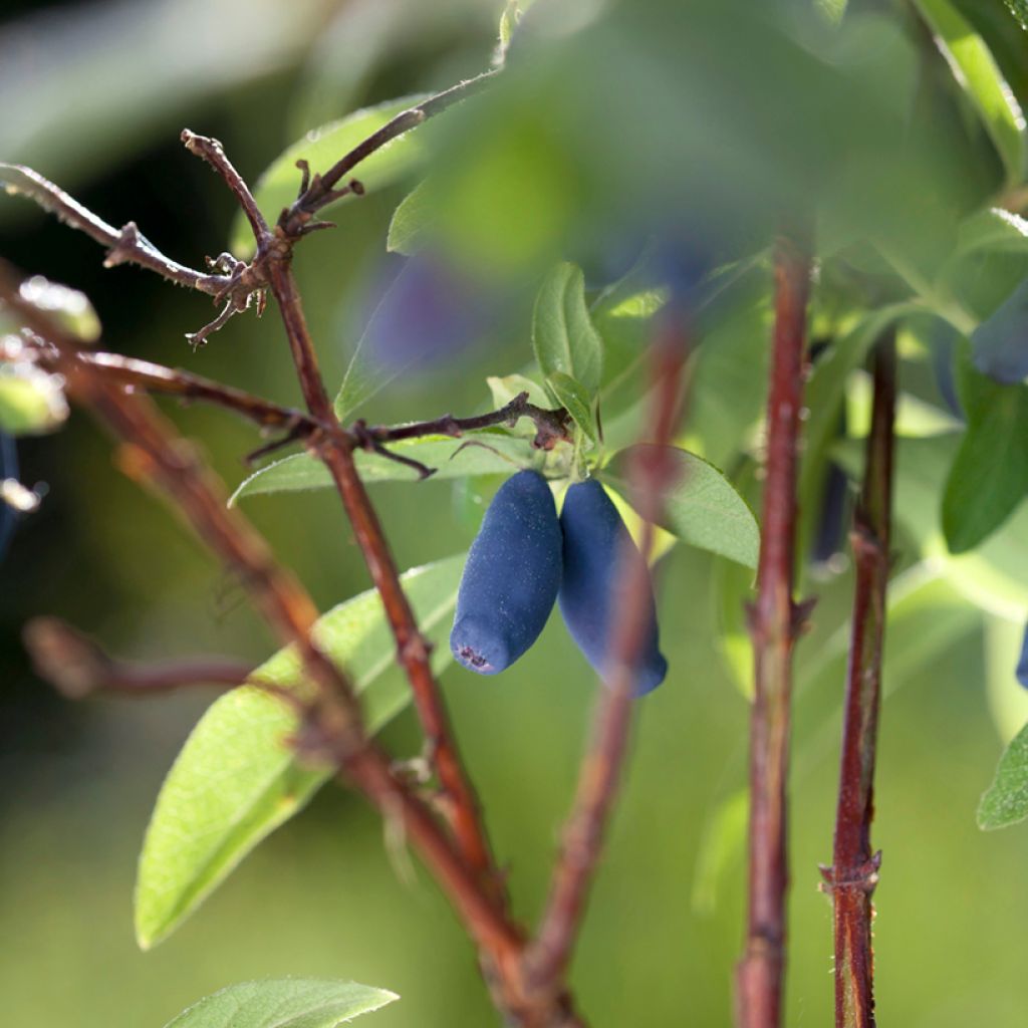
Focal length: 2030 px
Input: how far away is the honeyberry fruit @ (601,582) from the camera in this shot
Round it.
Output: Roughly 8 inches.
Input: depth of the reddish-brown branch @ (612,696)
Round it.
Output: Roughly 6 inches.
